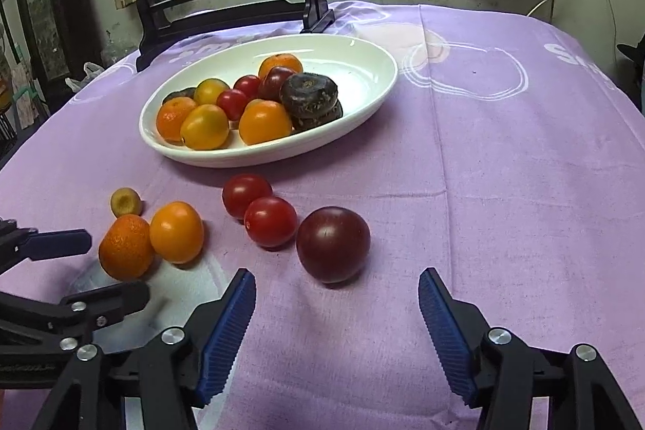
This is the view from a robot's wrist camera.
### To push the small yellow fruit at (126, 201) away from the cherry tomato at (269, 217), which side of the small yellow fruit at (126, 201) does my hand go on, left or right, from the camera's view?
Right.

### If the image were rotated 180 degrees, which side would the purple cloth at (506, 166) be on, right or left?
Left.

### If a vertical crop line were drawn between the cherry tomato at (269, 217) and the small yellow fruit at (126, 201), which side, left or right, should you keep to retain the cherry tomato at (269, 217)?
Right.

